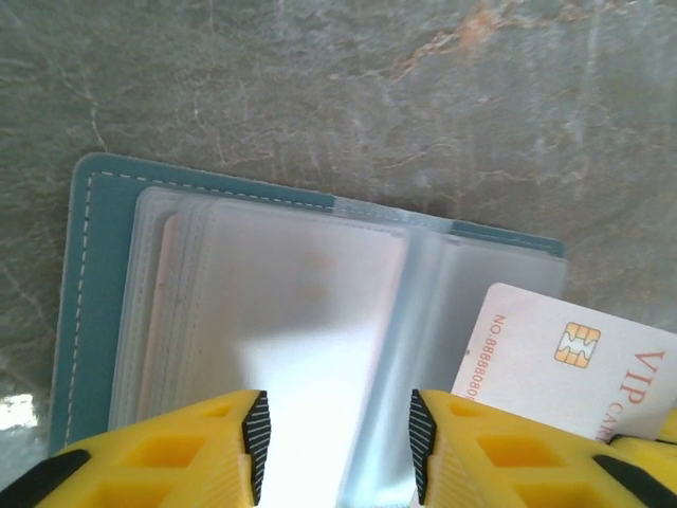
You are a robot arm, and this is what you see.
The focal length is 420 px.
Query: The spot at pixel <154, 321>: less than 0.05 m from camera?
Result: No.
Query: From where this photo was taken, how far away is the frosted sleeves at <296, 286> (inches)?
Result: 4 in.
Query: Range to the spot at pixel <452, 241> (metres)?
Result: 0.13 m.
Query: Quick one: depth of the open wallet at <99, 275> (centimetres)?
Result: 9 cm.
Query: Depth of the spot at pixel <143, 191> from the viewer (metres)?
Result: 0.09 m.
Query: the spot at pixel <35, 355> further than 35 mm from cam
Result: Yes.
